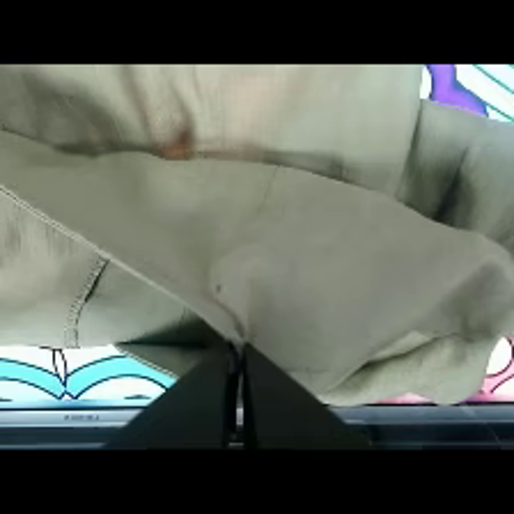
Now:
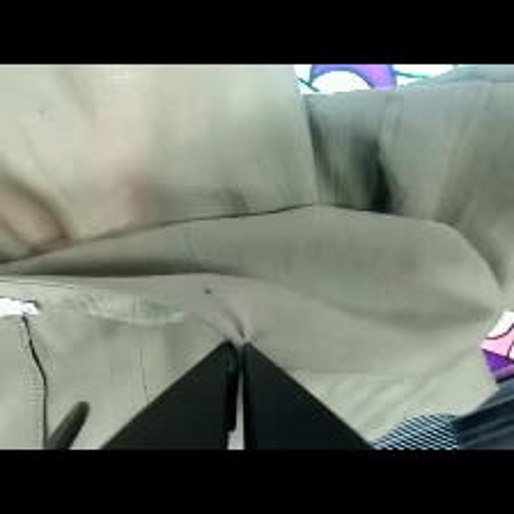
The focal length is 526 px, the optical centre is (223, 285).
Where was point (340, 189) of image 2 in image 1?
[415, 187]
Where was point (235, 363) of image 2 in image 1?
on the gripper
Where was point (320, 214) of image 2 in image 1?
[393, 199]
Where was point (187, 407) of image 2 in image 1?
on the gripper
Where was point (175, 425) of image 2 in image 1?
on the gripper
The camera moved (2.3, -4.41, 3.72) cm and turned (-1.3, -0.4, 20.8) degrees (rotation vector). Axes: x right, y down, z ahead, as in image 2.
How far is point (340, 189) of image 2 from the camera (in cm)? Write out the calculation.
Match in image 1: (415, 187)
Lens distortion: small
Corrected for the turn = (415, 187) rotated by (1.3, 0.4, -20.8) degrees = (370, 112)
Shift in y = 112 - 189 = -77 px
Pixels from centre = 112 - 285 = -173 px
Depth = (focal length * move down - pixels from centre * move ahead) / shift = (526 * (-4.41) - (-173) * 3.72) / (-77) = (-2319.66 - (-643.56)) / (-77) = -1676.1 / (-77) = 21.8 cm
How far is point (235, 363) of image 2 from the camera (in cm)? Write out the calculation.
Match in image 1: it moves with the camera, so can't triangulate
Estimated depth ≈ 14.6 cm
